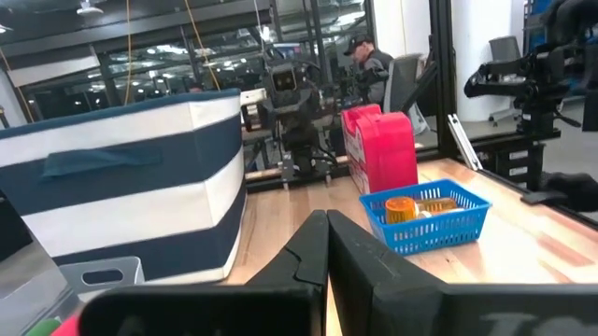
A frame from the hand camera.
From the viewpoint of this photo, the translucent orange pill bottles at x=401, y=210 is 16 in away.
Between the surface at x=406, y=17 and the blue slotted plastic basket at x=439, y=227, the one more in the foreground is the blue slotted plastic basket at x=439, y=227.
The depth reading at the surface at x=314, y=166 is 30 in.
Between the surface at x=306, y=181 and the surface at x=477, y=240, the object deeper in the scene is the surface at x=306, y=181.
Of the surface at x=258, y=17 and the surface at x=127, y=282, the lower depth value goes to the surface at x=127, y=282.
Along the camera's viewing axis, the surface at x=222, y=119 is 18 in out.
